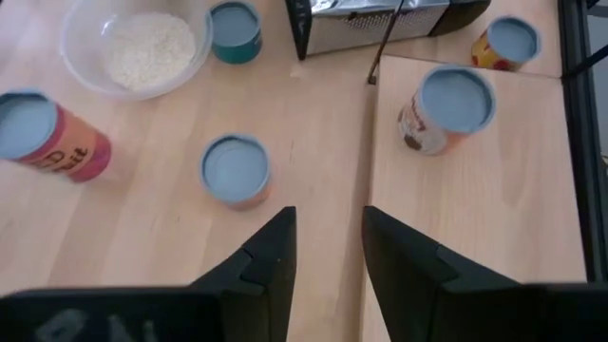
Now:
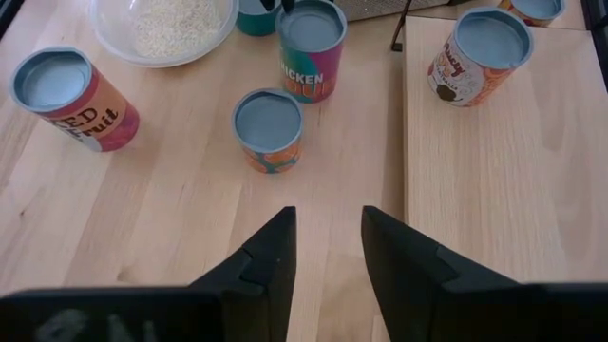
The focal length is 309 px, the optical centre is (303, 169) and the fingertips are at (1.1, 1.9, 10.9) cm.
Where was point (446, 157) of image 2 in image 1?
[408, 207]
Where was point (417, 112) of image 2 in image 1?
[385, 156]
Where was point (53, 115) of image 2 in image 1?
[20, 160]
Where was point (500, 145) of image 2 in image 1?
[461, 198]
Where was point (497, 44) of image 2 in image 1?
[461, 103]
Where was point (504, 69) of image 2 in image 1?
[465, 133]
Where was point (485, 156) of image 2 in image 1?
[446, 208]
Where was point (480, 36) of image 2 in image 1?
[446, 94]
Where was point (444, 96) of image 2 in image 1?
[411, 144]
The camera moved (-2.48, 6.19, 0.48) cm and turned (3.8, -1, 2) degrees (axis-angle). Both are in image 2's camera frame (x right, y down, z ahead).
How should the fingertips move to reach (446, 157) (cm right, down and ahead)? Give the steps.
Same point in image 1: (408, 207)
Lens distortion: small
With the camera's turn undone = (408, 207) rotated by (-3.8, 1, -2) degrees = (417, 224)
Shift in y = 224 - 157 = 67 px
Pixels from centre = 224 - 169 = 55 px
Depth = (focal length * move down - pixels from centre * move ahead) / shift = (309 * 6.19 - 55 * 0.48) / 67 = (1912.71 - 26.4) / 67 = 1886.31 / 67 = 28.2 cm
Right of the camera = (x - centre x) * depth / focal length = (446 - 303) * 28.2 / 309 = 13.1 cm
Down from the camera = (y - centre y) * depth / focal length = (157 - 169) * 28.2 / 309 = -1.1 cm
From the fingertips = (right, down, depth) - fingertips = (13.1, -1.1, 28.2) - (1.1, 1.9, 10.9) = (12.0, -3.0, 17.3) cm
If I closed now, would that point be between the fingertips? no
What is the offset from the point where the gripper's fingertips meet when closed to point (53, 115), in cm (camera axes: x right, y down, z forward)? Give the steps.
Same point in image 1: (20, 160)
Lens distortion: small
With the camera's turn undone = (20, 160) rotated by (-3.8, 1, -2) degrees = (30, 190)
Shift in y = 190 - 115 = 75 px
Pixels from centre = 190 - 169 = 21 px
Depth = (focal length * move down - pixels from centre * move ahead) / shift = (309 * 6.19 - 21 * 0.48) / 75 = (1912.71 - 10.08) / 75 = 1902.63 / 75 = 25.4 cm
Right of the camera ~ -20.8 cm
Down from the camera ~ -4.5 cm
From the fingertips = (right, down, depth) - fingertips = (-20.8, -4.5, 25.4) - (1.1, 1.9, 10.9) = (-21.9, -6.4, 14.5) cm
If I closed now, would that point be between the fingertips? no
